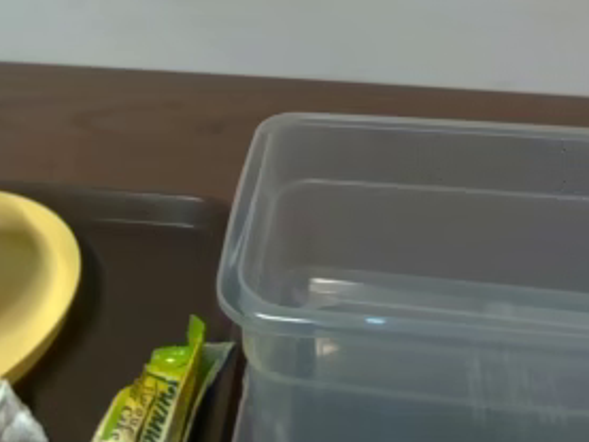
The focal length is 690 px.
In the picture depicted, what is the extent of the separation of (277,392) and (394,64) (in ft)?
1.357

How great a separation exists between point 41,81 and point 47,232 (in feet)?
0.880

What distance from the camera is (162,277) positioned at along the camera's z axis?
1.239 feet

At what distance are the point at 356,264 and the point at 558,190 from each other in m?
0.105

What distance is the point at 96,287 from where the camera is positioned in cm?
37.0

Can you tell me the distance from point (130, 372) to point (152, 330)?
0.092 ft

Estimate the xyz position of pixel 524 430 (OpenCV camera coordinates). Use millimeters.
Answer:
(76, 69, 239)

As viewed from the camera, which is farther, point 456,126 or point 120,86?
point 120,86

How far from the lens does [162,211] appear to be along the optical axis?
0.426m

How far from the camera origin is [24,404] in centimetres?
30.3

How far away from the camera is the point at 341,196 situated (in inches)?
13.08

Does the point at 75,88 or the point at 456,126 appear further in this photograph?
the point at 75,88

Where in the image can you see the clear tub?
(581,283)

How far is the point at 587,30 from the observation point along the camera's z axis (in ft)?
1.825

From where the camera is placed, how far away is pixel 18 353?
321mm

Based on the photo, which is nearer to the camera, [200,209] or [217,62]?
[200,209]

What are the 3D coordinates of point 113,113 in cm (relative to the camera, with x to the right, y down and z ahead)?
(-14.8, -8.8, 55.1)

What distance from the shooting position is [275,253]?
0.316 metres
